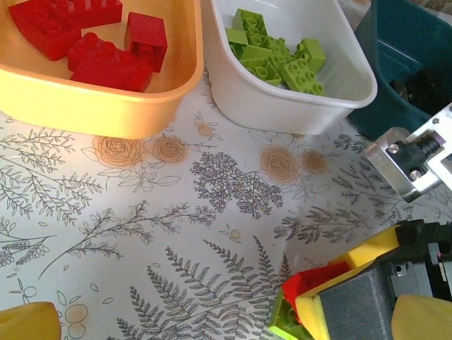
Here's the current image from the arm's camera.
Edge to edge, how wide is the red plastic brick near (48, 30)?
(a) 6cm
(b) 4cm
b
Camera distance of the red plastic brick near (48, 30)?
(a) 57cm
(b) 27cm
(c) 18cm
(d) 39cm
b
